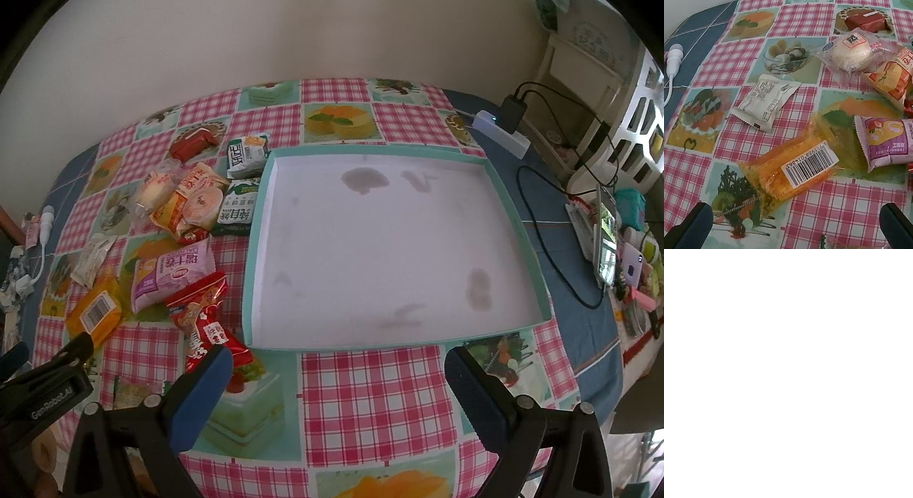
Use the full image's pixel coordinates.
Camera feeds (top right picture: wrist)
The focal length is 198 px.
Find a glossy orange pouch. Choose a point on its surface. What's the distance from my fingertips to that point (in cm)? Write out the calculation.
Where the fingertips would meet: at (794, 199), depth ≈ 13.1 cm
Glossy orange pouch: at (796, 170), depth ≈ 19.1 cm
Ahead = object depth - fingertip depth = 19.1 - 13.1 = 6.0 cm
Right of the fingertips ≈ 0.2 cm
Down from the fingertips ≈ -1.3 cm
Distance = √(ahead² + right² + down²) = √(6.0² + 0.2² + (-1.3)²) = 6.1 cm
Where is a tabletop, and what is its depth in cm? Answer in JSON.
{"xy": [822, 210], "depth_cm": 20.6}
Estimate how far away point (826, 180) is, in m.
0.219
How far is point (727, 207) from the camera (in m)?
0.231
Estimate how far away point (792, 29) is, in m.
0.355
